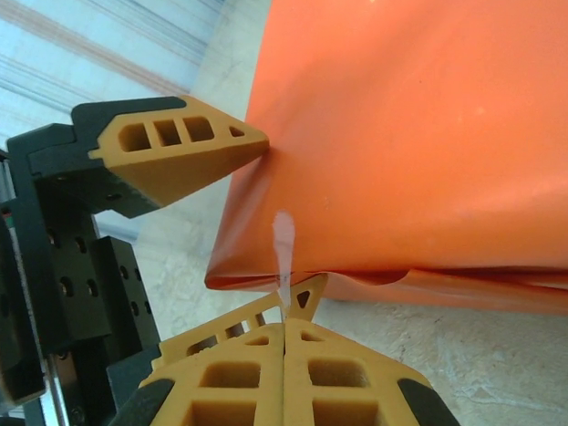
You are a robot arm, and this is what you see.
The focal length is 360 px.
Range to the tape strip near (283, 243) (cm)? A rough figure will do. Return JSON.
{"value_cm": 12}
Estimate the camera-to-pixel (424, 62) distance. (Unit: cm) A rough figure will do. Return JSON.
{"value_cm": 9}
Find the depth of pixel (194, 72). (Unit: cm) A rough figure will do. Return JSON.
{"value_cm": 71}
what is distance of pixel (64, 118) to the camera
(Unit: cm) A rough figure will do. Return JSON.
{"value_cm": 62}
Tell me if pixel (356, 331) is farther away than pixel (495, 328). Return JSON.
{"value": true}
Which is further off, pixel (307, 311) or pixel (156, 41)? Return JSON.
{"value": "pixel (156, 41)"}
